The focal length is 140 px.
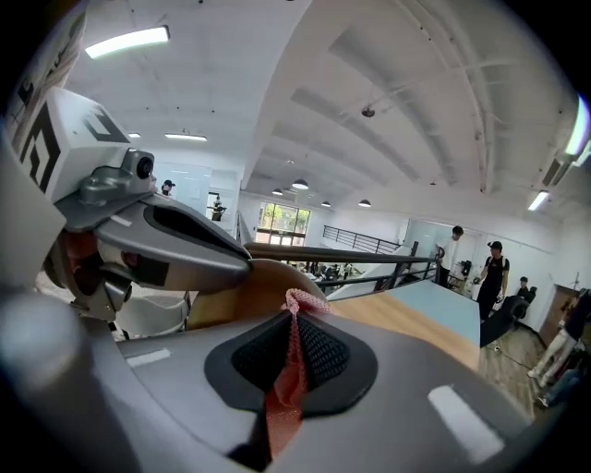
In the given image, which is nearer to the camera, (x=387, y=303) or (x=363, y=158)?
(x=387, y=303)

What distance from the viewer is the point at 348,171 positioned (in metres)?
5.491

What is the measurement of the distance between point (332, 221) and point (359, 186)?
2778 mm

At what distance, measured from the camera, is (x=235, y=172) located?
460.5 centimetres

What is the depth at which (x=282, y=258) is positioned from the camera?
740 millimetres

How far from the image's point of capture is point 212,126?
3.309m

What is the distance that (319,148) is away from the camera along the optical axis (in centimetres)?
431.3

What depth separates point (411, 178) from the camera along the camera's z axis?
4406 millimetres

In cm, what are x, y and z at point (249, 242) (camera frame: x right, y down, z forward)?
(-22.9, 1.4, 68.6)

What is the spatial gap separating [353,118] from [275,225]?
19.790 ft

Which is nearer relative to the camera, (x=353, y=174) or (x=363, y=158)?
(x=363, y=158)

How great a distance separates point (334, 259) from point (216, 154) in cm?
542.6

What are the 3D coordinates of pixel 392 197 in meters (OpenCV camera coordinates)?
(4.419, -1.924, 5.422)

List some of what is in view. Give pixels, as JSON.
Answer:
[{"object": "cloth", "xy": [288, 369]}]

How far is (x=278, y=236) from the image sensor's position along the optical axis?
25.720ft

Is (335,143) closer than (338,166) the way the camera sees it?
Yes

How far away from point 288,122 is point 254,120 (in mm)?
1002

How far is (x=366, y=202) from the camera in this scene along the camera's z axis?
542.4cm
